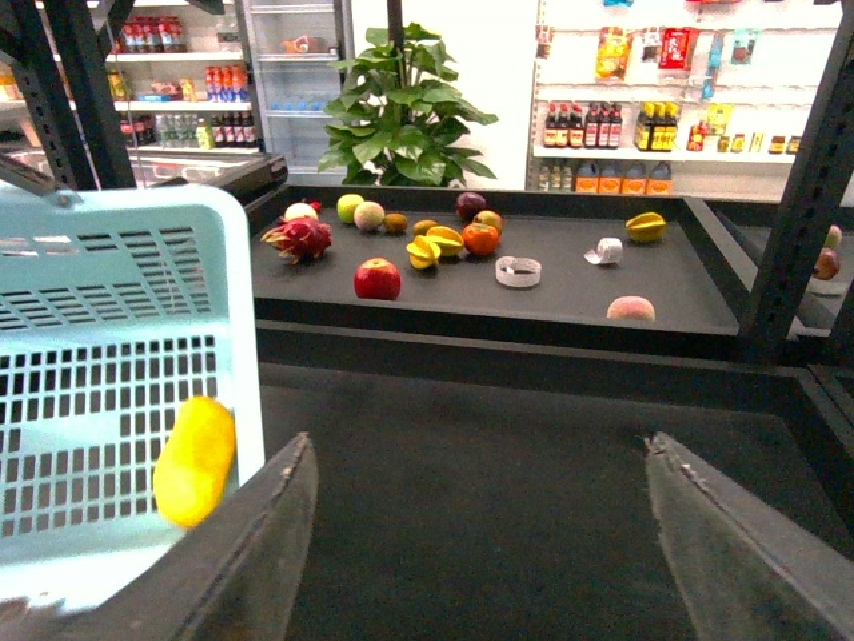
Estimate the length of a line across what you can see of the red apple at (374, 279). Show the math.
Physical size ≈ 9.3 cm
Edge pixels: (354, 279), (400, 279)
Apparent size = 400 − 354 = 46 px
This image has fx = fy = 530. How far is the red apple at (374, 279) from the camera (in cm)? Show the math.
Distance = focal length × physical size ÷ apparent size = 530 × 9.3 ÷ 46 = 107.2 cm
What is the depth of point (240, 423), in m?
0.352
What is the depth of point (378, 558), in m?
0.578
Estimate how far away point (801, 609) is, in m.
0.062
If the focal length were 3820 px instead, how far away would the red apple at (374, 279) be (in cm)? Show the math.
Distance = focal length × physical size ÷ apparent size = 3820 × 9.3 ÷ 46 = 772.3 cm
